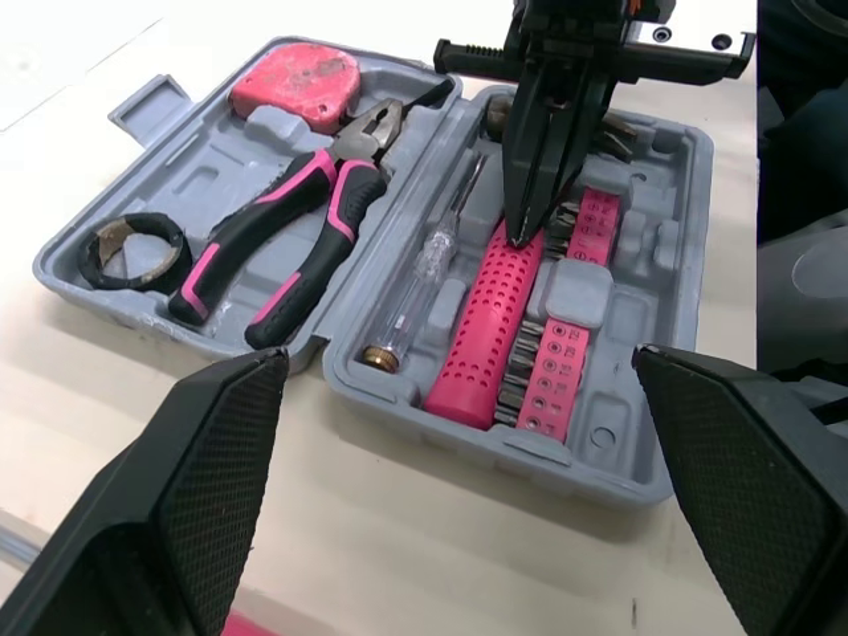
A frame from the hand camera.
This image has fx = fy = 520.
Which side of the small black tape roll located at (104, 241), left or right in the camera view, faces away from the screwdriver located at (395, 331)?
left
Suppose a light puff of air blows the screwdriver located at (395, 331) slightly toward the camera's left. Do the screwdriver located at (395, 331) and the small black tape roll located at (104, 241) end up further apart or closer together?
closer together
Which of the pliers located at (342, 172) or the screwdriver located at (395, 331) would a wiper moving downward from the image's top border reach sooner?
the pliers
